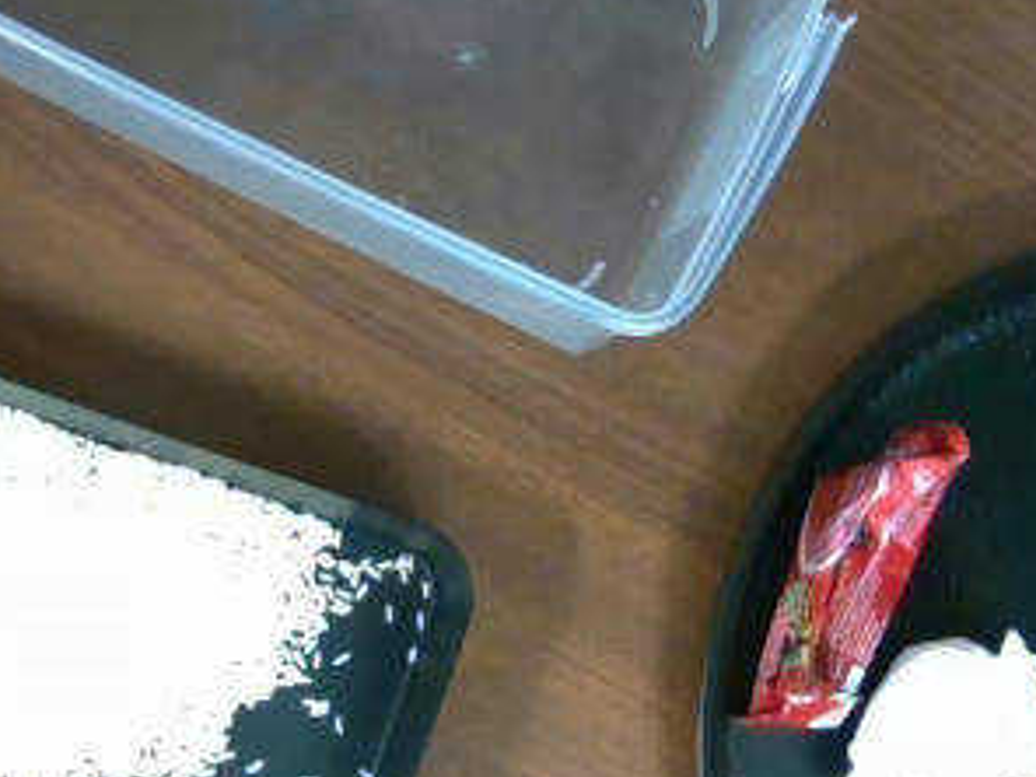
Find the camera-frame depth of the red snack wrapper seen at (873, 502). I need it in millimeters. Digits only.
369
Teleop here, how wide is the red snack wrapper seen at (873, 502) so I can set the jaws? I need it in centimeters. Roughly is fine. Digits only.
4
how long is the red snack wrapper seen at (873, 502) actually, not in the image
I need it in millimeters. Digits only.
107
